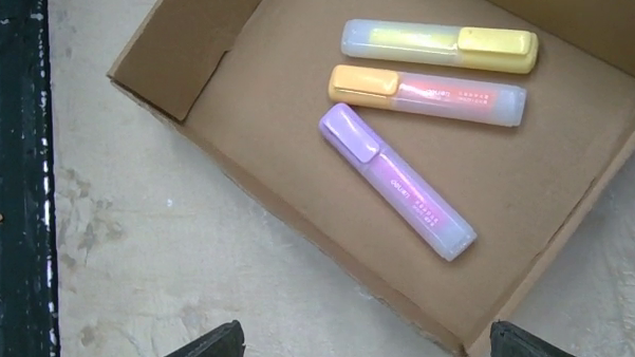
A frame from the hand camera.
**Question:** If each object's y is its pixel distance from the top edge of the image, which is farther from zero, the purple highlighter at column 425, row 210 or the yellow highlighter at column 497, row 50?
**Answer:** The purple highlighter.

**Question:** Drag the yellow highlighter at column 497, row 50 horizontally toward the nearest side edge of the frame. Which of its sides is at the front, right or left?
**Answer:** Right.

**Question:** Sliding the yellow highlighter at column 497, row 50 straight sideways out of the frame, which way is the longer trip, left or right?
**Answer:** Left.

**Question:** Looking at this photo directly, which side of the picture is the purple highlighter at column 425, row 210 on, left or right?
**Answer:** Right.

